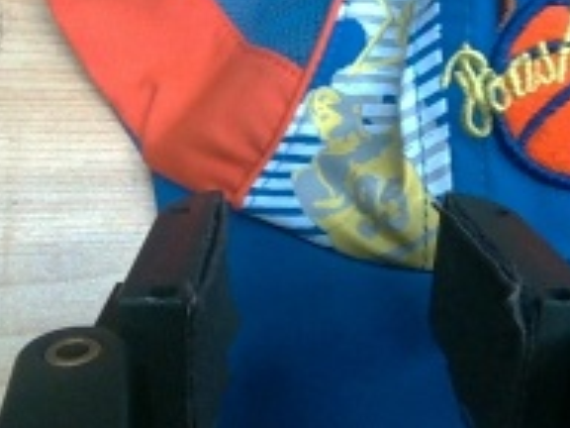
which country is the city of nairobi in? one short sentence nairobi is in kenya.
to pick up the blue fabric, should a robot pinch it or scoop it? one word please pinch
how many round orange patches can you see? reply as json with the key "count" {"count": 1}
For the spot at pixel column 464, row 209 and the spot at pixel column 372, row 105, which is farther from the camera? the spot at pixel column 372, row 105
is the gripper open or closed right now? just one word open
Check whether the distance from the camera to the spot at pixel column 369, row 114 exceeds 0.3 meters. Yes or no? no
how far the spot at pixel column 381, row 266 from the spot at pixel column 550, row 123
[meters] around 0.038 meters
